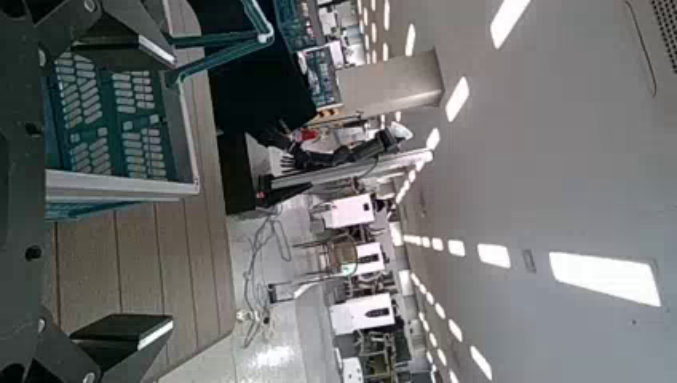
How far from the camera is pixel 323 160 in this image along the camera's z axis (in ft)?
7.770

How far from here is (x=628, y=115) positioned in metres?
2.110

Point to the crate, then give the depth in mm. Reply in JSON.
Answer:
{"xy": [114, 112], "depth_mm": 401}

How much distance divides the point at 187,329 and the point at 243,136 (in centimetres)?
199.2

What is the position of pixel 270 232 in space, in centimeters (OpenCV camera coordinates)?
(-73.4, 40.8, 366.2)

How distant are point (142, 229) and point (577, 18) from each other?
2.988 meters

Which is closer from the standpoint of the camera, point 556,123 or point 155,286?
point 155,286

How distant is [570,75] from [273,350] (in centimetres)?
323.3

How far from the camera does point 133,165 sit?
396 millimetres

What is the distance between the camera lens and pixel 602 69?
7.349 ft

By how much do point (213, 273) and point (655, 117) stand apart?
244.9cm

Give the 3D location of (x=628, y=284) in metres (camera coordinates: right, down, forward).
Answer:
(1.962, 0.623, 2.330)

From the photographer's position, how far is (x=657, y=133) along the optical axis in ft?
6.343

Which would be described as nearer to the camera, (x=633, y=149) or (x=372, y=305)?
(x=633, y=149)

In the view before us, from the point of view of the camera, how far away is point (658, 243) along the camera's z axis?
2.058 m

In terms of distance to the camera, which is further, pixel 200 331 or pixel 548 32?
pixel 548 32

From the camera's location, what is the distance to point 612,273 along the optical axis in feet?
8.089

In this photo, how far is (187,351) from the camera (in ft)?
1.843
